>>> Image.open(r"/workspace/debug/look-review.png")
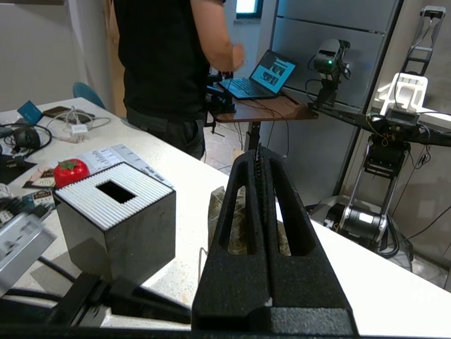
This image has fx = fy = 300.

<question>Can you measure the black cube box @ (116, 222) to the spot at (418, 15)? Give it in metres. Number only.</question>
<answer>1.62</answer>
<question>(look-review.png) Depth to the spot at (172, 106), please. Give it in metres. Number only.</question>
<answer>1.06</answer>
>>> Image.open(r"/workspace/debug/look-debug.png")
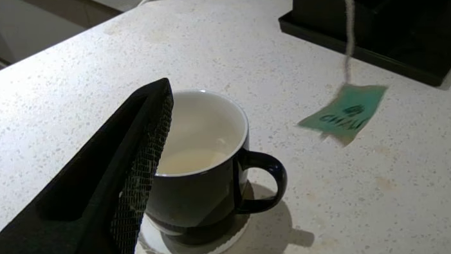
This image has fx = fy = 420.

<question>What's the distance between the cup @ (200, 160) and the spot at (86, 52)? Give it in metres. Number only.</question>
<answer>0.34</answer>
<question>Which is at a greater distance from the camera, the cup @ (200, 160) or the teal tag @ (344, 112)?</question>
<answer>teal tag</answer>
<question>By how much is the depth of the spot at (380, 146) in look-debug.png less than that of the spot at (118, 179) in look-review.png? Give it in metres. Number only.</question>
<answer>0.11</answer>
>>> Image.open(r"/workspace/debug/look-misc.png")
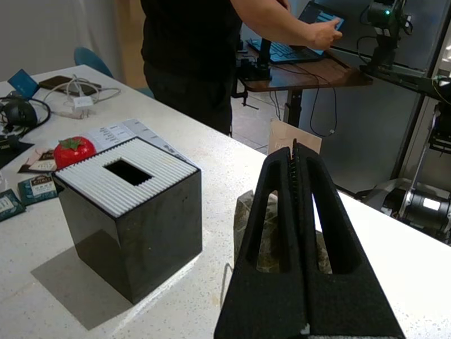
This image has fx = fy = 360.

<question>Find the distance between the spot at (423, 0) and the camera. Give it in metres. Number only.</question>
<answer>1.36</answer>
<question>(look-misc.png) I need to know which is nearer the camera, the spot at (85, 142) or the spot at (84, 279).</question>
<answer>spot at (84, 279)</answer>
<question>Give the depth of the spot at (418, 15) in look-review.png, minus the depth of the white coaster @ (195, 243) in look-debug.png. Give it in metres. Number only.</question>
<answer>1.04</answer>
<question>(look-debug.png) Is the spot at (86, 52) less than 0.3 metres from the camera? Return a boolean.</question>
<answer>false</answer>
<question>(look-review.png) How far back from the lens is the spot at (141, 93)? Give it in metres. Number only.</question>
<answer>1.07</answer>
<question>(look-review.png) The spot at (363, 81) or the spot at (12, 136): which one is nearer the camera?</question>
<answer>spot at (12, 136)</answer>
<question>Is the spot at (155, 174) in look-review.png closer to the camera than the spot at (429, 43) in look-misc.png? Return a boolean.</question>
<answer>true</answer>
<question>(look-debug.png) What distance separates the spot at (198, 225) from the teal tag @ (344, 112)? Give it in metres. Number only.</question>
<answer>0.22</answer>
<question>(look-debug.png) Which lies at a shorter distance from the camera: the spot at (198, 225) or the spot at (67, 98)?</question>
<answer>spot at (198, 225)</answer>
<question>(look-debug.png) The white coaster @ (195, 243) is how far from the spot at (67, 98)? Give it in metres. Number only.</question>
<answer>0.26</answer>
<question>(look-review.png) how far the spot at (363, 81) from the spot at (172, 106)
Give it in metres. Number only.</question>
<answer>1.02</answer>
